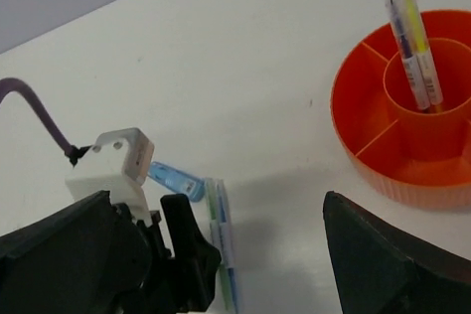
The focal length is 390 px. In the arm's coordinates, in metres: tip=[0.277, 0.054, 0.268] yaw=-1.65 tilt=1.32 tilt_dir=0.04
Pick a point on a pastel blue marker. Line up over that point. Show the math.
Pastel blue marker: at (167, 176)
Spot straight below the gripper: (347, 274)
Gap right in the image ≈ -0.193 m
Gap up in the image ≈ 0.120 m
Image right, in the arm's axes = (cos(yaw), sin(yaw)) = (cos(-1.65), sin(-1.65)) = (-0.079, -0.997)
Image up, in the arm's axes = (-sin(yaw), cos(yaw)) = (0.997, -0.079)
Move = gap right * image right + gap up * image up = -0.193 * (-0.079, -0.997) + 0.120 * (0.997, -0.079) = (0.135, 0.183) m
Target = tip + move = (0.277, 0.054) + (0.135, 0.183) = (0.412, 0.237) m
Distance to move = sqrt(0.135^2 + 0.183^2) = 0.227 m
Lined up to begin with (within 0.02 m)? 0.227 >= 0.02, so no
